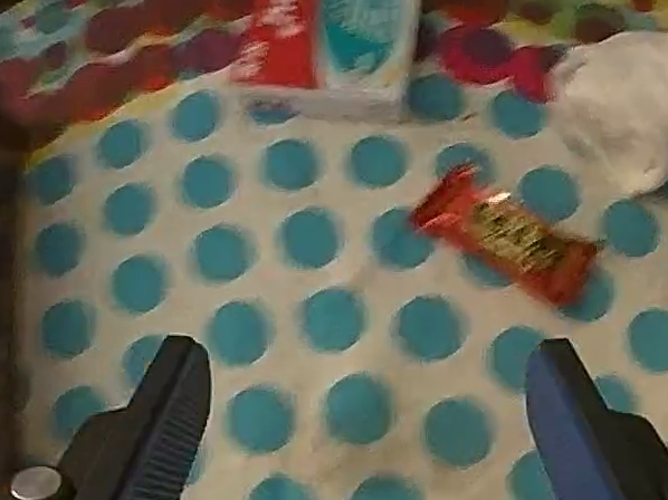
> Suppose a sheet of paper hides the photo's left half. Would most of the candy bar be hidden?
no
> Turning the image 90 degrees counterclockwise, in which half would the candy bar land, bottom or top?
top
